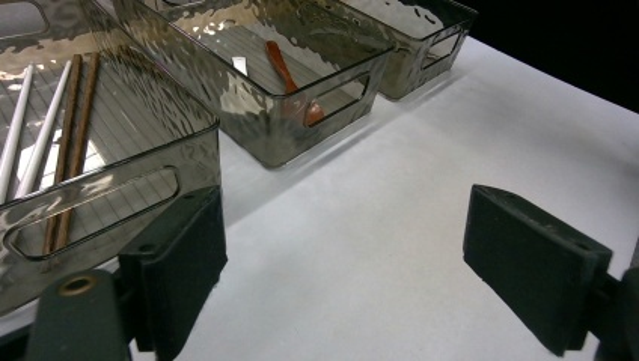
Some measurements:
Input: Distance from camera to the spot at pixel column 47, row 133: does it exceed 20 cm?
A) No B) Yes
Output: B
